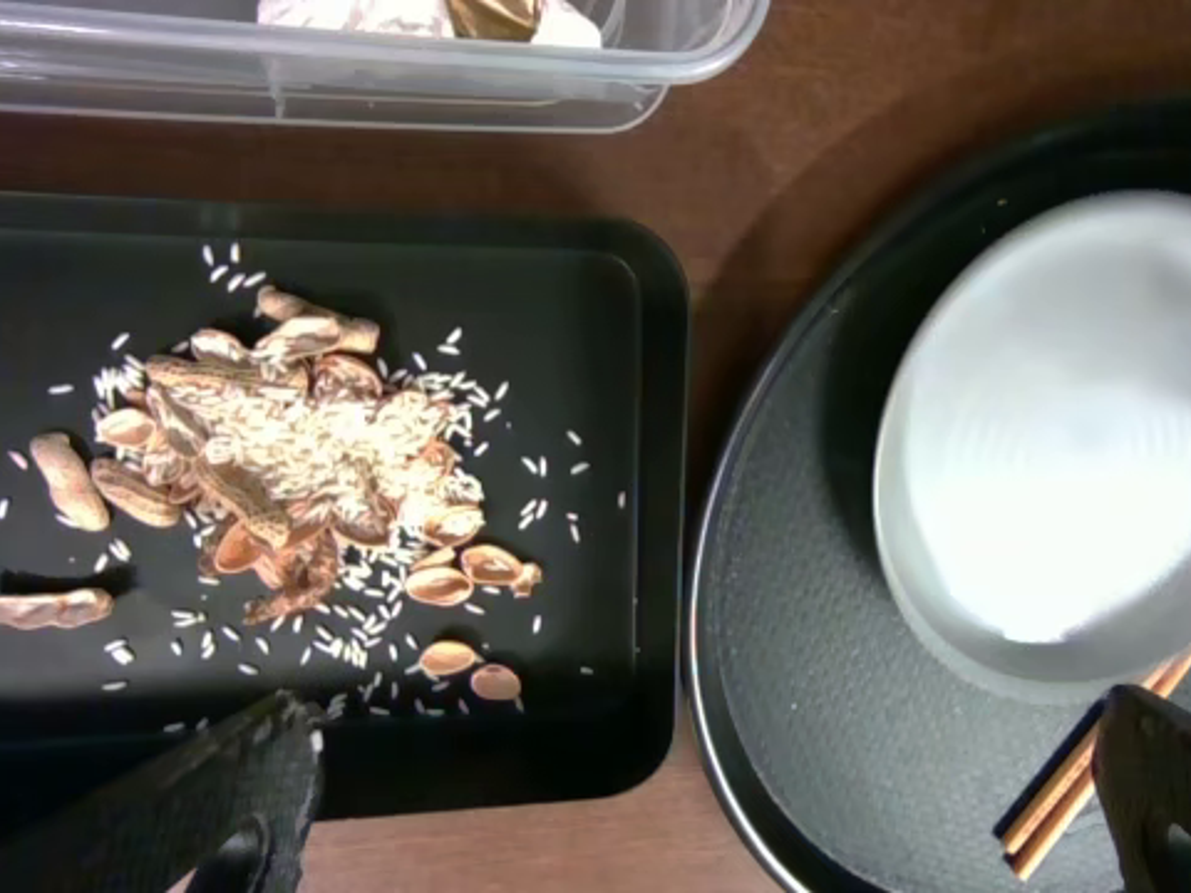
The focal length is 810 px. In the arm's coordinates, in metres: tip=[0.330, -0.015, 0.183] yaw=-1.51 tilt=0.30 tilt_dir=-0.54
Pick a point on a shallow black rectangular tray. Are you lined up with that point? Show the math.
Shallow black rectangular tray: at (53, 274)
Going straight down, the gripper lands at: (618, 435)
Gap right in the image ≈ -0.162 m
Gap up in the image ≈ 0.054 m
Image right, in the arm's axes = (cos(yaw), sin(yaw)) = (cos(-1.51), sin(-1.51)) = (0.061, -0.998)
Image up, in the arm's axes = (-sin(yaw), cos(yaw)) = (0.998, 0.061)
Move = gap right * image right + gap up * image up = -0.162 * (0.061, -0.998) + 0.054 * (0.998, 0.061) = (0.044, 0.165) m
Goal = tip + move = (0.330, -0.015) + (0.044, 0.165) = (0.374, 0.150) m
Distance to move = sqrt(0.044^2 + 0.165^2) = 0.171 m
Lined up (within 0.02 m)? 0.171 >= 0.02, so no
